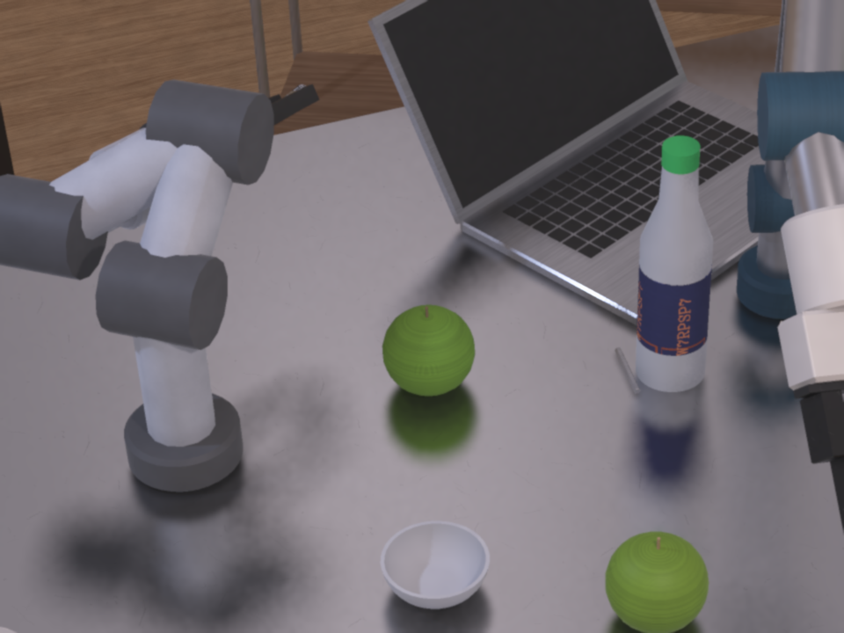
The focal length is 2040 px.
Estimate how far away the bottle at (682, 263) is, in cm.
167.7
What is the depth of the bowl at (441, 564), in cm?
156.3
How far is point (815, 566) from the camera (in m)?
1.569
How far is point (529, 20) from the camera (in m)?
1.987
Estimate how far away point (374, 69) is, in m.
2.890
